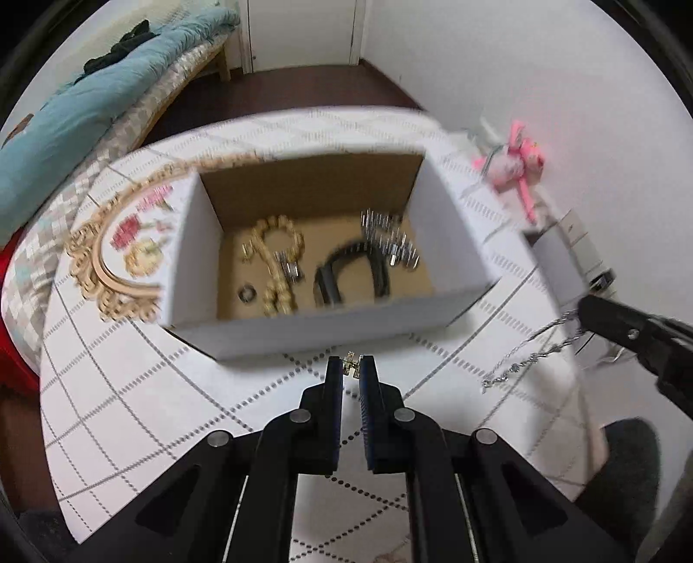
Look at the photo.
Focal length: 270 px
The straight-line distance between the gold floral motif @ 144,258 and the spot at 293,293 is 0.158 m.
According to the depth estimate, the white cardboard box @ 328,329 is 0.144 m from the camera.
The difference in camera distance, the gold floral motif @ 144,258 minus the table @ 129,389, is 0.050 m.
